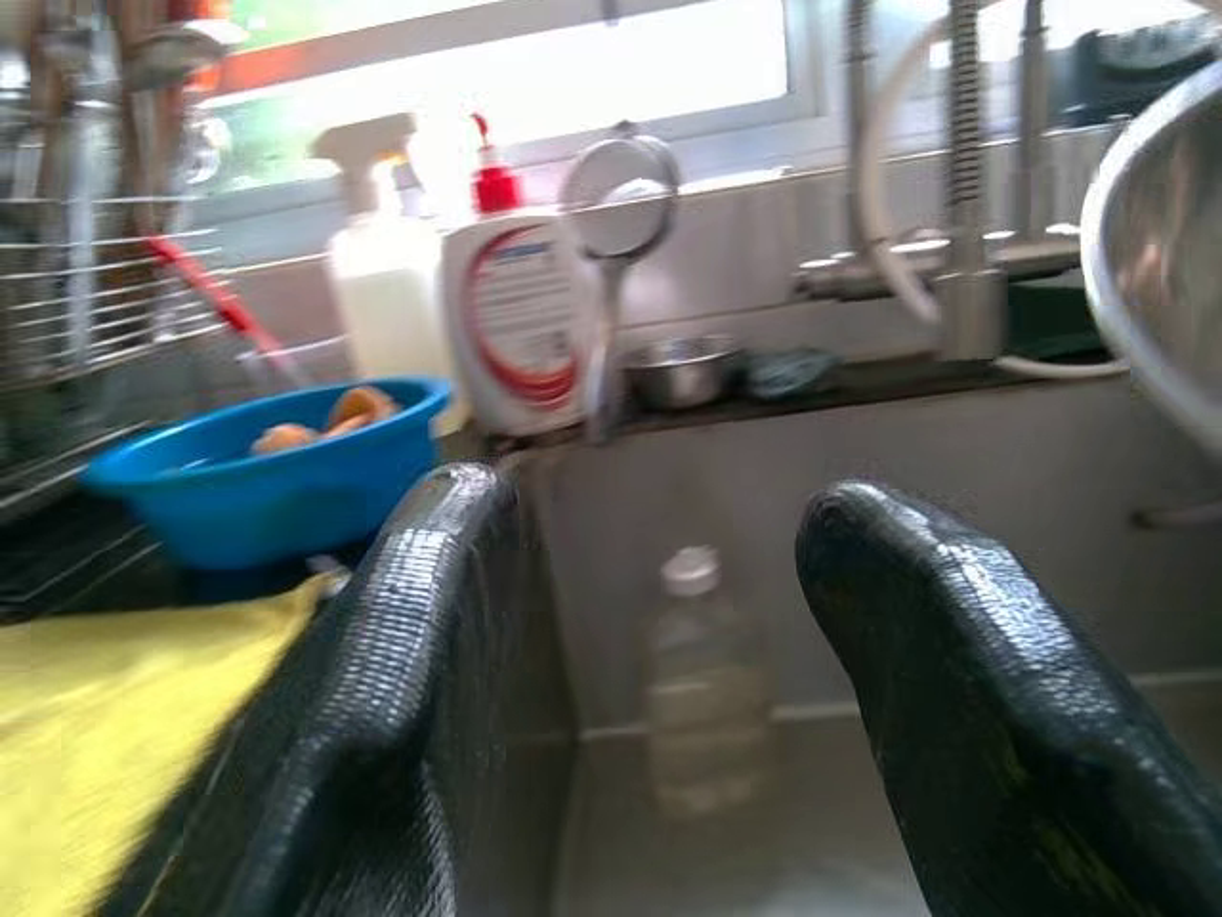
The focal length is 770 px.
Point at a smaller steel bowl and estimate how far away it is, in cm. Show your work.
Pixel: (676, 373)
Edges: (631, 383), (741, 361)
Size in the image = sqrt((741 - 631)**2 + (383 - 361)**2) = 112 px
Real size ~ 7.0 cm
Depth = focal length * real size / size in the image = 770 * 7.0 / 112 = 48.1 cm
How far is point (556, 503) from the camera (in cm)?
49.3
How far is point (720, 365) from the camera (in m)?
0.469
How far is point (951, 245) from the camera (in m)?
0.284
